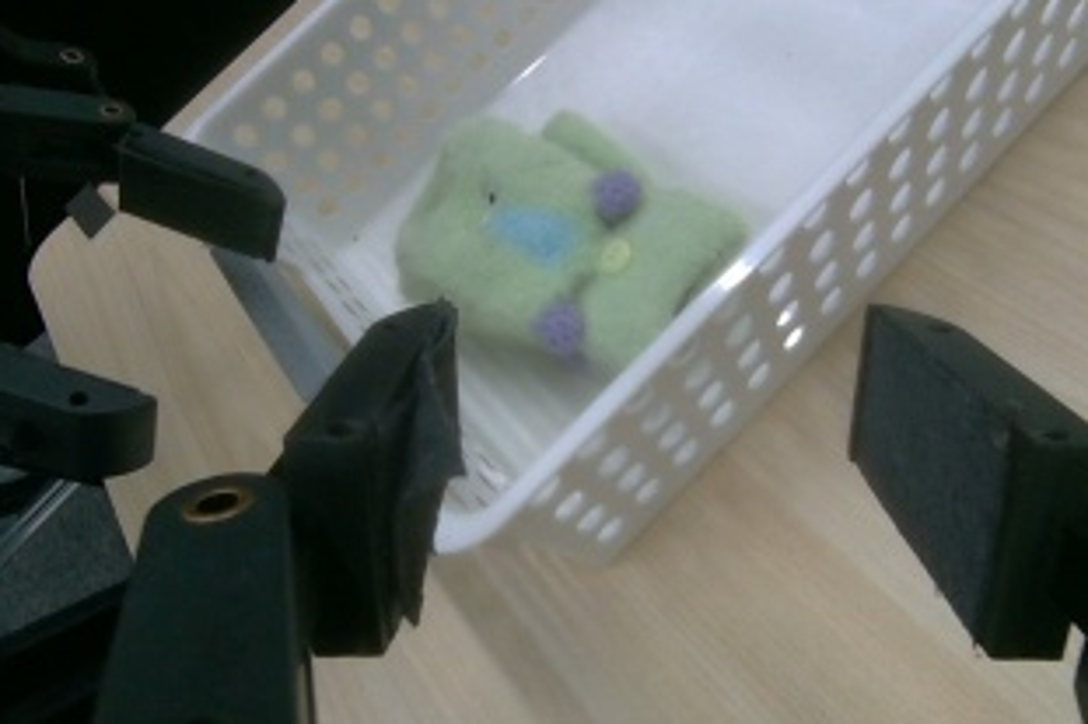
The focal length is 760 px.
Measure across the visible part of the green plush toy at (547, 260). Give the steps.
Actual span ~ 7.6 cm
Edge pixels: (499, 337), (620, 148)
Span in pixels = sqrt((620 - 499)**2 + (337 - 148)**2) = 224 px
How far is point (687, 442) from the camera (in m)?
0.21
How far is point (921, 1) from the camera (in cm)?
28.0
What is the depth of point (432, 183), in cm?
27.1
